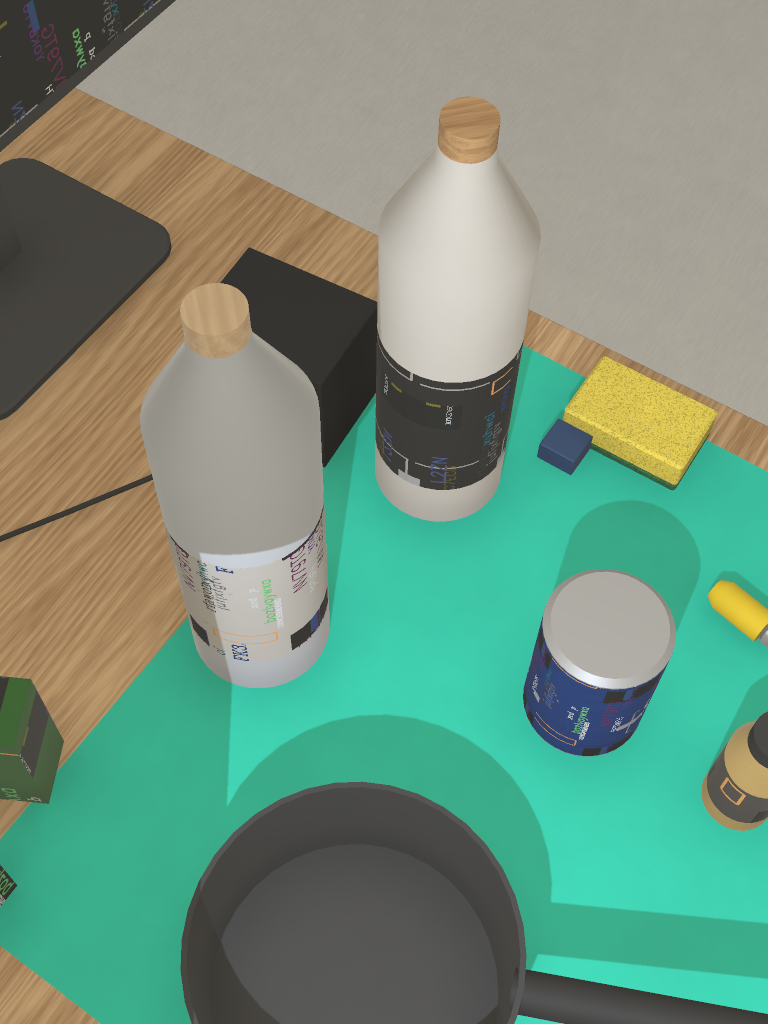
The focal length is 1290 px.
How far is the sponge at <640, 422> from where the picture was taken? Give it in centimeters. 88.3 cm
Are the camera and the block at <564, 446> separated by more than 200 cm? no
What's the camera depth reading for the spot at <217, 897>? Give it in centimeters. 68.4 cm
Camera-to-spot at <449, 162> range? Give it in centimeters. 64.0 cm
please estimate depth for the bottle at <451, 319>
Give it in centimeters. 69.3 cm
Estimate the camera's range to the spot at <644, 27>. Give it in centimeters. 253.9 cm
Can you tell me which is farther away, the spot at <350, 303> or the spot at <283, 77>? the spot at <283, 77>
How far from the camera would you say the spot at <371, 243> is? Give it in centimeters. 100.5 cm
